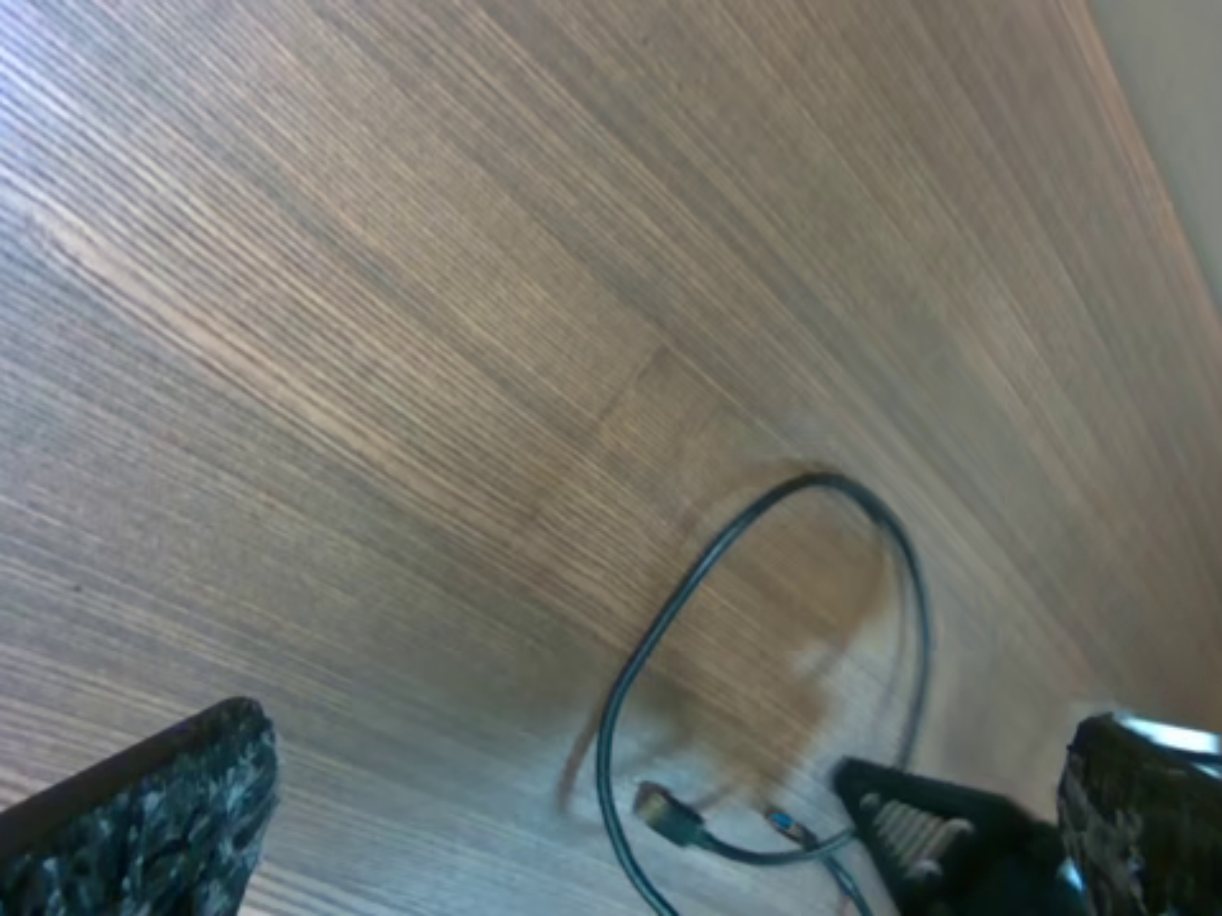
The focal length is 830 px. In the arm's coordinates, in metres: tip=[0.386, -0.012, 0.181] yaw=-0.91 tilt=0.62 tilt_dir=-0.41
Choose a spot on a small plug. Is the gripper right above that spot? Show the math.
Small plug: pixel (664, 812)
Going straight down, the gripper lands at: (341, 472)
Error right in the image ≈ 0.122 m
Error up in the image ≈ -0.161 m
Image right, in the arm's axes = (cos(yaw), sin(yaw)) = (cos(-0.91), sin(-0.91)) = (0.614, -0.790)
Image up, in the arm's axes = (-sin(yaw), cos(yaw)) = (0.790, 0.614)
Move = error right * image right + error up * image up = 0.122 * (0.614, -0.790) + (-0.161) * (0.790, 0.614) = (-0.052, -0.195) m
Goal = tip + move = (0.386, -0.012) + (-0.052, -0.195) = (0.334, -0.207) m
Length of the move = sqrt((-0.052)^2 + (-0.195)^2) = 0.202 m
Lined up (within 0.02 m)? 0.202 >= 0.02, so no
